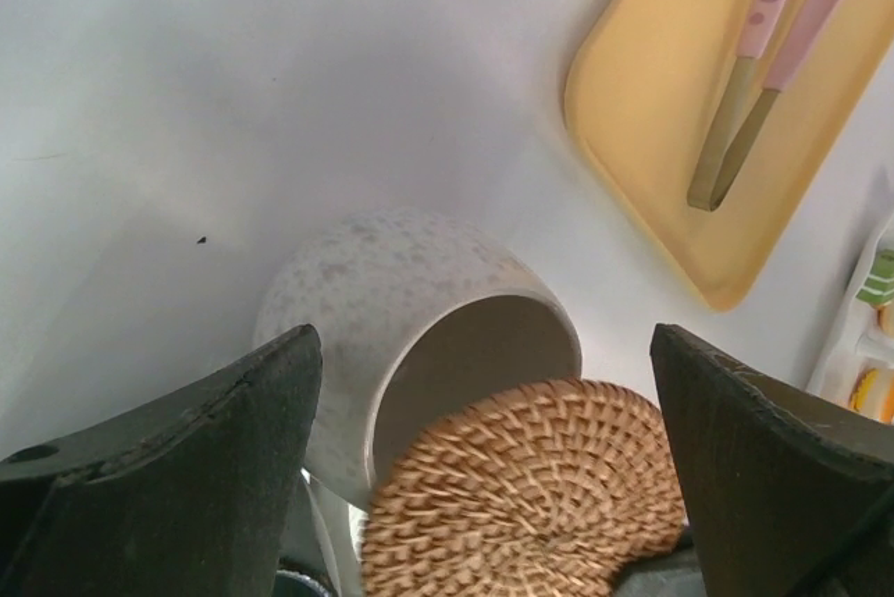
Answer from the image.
Relative to the speckled white mug at (442,276), tell me if the yellow board at (655,57) is right or left in the image. Right
Measured from the camera, is the yellow board at (655,57) farther or closer than the speckled white mug at (442,276)? Farther
Down or up in the picture: which way must the speckled white mug at (442,276) go to end up at the yellow board at (655,57)? Up
